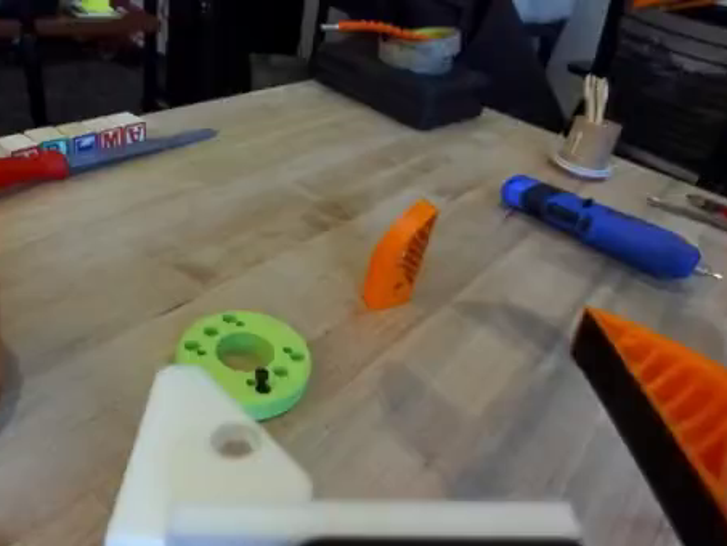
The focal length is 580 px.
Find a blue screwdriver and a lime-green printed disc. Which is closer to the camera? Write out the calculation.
Blue screwdriver: at (636, 241), depth ≈ 57.8 cm
Lime-green printed disc: at (236, 342), depth ≈ 39.8 cm
Comparison: 39.8 < 57.8
Closer to the camera: lime-green printed disc
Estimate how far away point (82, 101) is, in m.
2.929
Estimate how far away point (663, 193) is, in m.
0.782
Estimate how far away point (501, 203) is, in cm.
68.0
